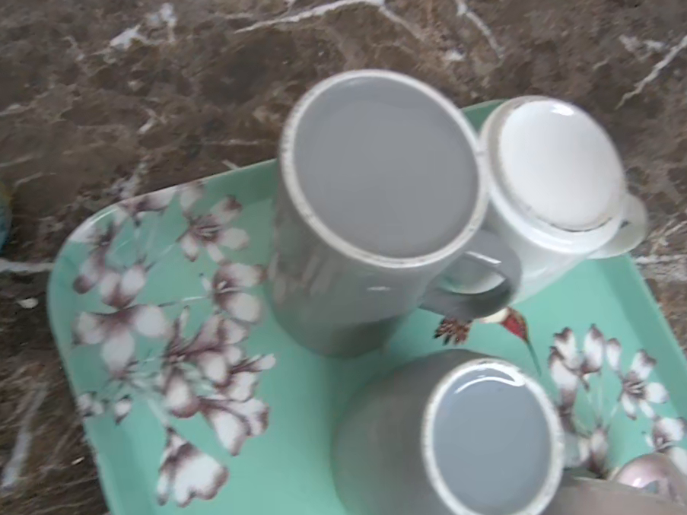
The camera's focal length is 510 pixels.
Q1. Work out how far the point at (402, 276) is from the camera's viewpoint. Roughly is fine.
A1. ~171 mm

Q2. In this picture, how far from the camera is the point at (478, 507)? Roughly is fine.
A2. ~154 mm

Q3. Please tell me the depth of the point at (105, 449) as seen from the camera. Roughly is fine.
A3. ~228 mm

Q4. Compared with the point at (104, 449), is the point at (468, 48) closer to the camera?
A4. no

Q5. Tell me if the point at (368, 456) is nearer to the camera than 300 mm.
A5. yes

Q6. Find out if the point at (219, 21) is farther than 200 mm from the camera
A6. yes

Q7. How much is the distance from the point at (105, 449) to the point at (219, 21)? Roughly is fine.
A7. ~238 mm

Q8. How much is the distance from the point at (468, 48) to the point at (368, 456)? Roughly is fine.
A8. ~286 mm

